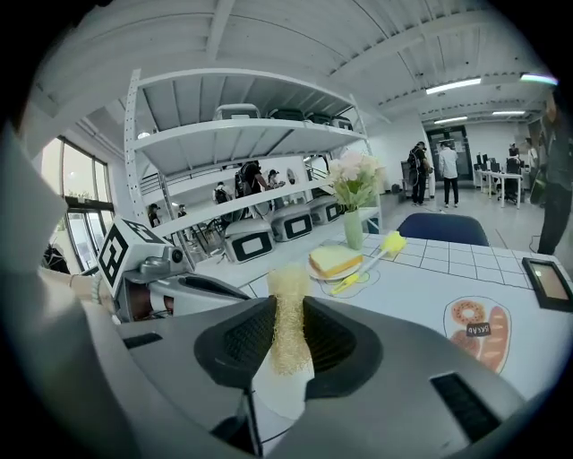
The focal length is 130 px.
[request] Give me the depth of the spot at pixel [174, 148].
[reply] 21 in
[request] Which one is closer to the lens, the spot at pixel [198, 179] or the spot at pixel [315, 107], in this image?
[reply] the spot at pixel [315, 107]
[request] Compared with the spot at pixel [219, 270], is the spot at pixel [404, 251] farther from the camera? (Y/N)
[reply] N
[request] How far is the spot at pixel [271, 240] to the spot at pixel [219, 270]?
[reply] 15 in
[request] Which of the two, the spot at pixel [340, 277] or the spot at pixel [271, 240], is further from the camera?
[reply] the spot at pixel [271, 240]
